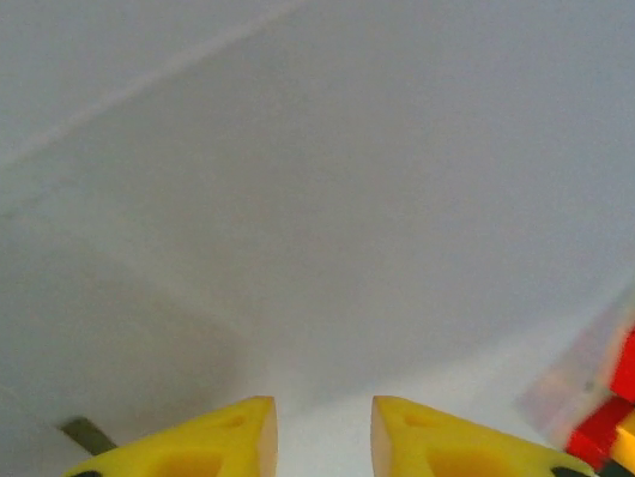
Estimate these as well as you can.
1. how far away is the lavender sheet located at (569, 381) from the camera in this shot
approximately 0.299 m
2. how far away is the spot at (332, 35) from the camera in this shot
approximately 0.100 m
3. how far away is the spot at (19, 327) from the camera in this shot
approximately 0.086 m
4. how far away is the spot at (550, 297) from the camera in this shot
approximately 0.226 m
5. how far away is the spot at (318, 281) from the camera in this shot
approximately 0.127 m
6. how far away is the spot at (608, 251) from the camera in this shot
approximately 0.247 m
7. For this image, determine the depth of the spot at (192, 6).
approximately 0.082 m
